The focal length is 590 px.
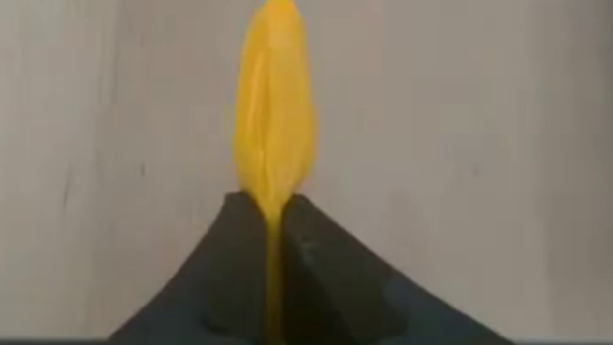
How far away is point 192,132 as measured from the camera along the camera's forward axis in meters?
0.195

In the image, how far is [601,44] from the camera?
0.708 feet

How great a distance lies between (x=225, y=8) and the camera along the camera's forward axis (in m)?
0.197

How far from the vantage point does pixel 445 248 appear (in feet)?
0.654

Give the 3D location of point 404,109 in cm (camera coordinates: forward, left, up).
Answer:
(20.6, -3.2, 2.2)

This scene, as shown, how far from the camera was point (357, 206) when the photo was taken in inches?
7.80

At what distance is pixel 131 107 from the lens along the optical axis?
193mm

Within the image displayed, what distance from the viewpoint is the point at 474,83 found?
0.689ft

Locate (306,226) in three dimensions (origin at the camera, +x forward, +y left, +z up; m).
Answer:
(0.094, 0.000, -0.008)

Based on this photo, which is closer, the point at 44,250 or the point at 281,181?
the point at 281,181

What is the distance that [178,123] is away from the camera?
0.194 meters

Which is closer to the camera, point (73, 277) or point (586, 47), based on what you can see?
point (73, 277)

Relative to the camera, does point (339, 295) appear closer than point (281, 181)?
Yes

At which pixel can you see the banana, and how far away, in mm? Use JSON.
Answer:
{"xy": [273, 87], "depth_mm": 111}

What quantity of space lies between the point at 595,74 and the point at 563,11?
0.079 feet

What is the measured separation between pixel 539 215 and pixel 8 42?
18.8cm

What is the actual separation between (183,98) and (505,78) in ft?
0.360
